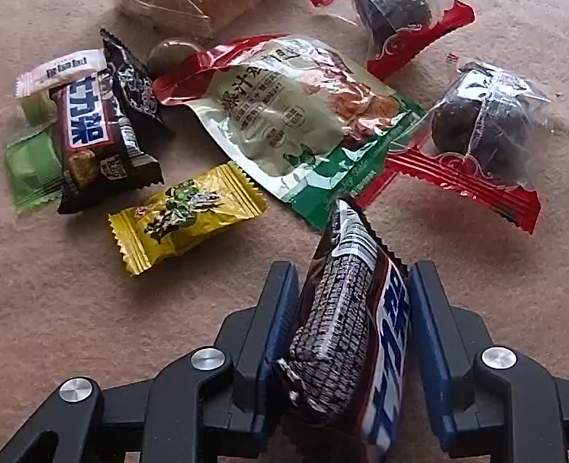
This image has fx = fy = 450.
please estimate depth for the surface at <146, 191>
~15.3 centimetres.
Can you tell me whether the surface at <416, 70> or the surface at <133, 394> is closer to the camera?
The surface at <133, 394>.
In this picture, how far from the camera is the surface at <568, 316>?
~12.0 centimetres.
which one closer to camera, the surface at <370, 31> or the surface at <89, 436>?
The surface at <89, 436>.
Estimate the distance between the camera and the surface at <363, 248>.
~10.8 centimetres.
